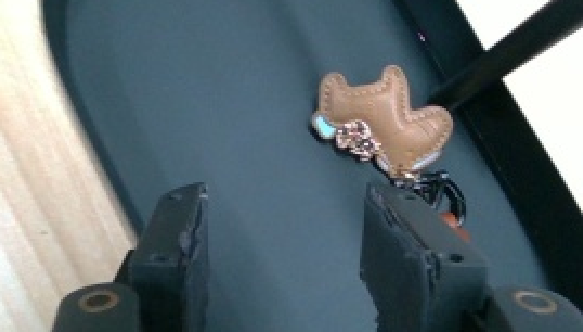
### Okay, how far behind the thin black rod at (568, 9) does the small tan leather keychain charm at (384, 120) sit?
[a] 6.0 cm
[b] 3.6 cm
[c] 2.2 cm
[a]

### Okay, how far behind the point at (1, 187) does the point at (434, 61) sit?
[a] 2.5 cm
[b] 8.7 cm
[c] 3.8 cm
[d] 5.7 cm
[c]

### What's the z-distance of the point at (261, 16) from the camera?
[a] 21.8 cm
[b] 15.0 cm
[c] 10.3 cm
[a]

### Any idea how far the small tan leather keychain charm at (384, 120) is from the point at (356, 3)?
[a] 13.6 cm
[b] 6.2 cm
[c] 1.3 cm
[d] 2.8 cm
[b]

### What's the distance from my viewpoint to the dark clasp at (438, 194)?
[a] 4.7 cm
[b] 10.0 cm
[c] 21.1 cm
[c]

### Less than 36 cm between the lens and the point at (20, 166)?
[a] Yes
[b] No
[a]

